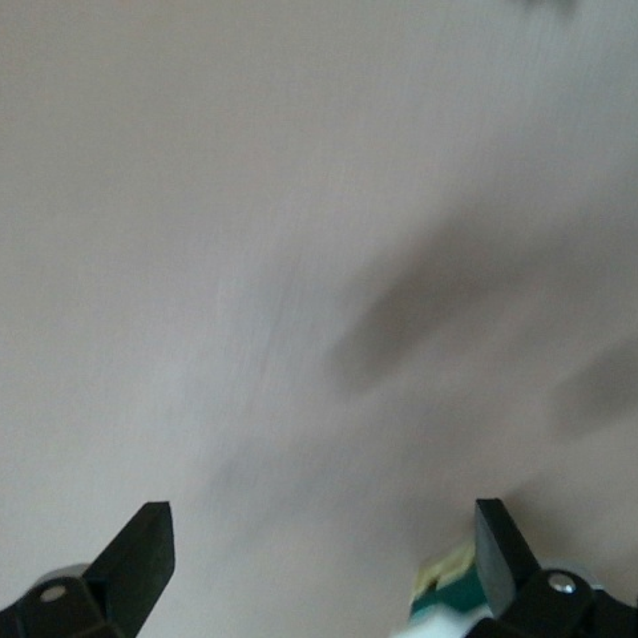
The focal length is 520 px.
Q1. For alignment with the switch at pixel (441,598), is a left correction of the hand required? Yes or no?
A1. No.

Q2. how far forward must the claw go to be level with the switch at pixel (441,598)
A2. 0.7 inches.

Q3. in the cam frame, jaws up or down toward the switch at pixel (441,598)
A3. Down.

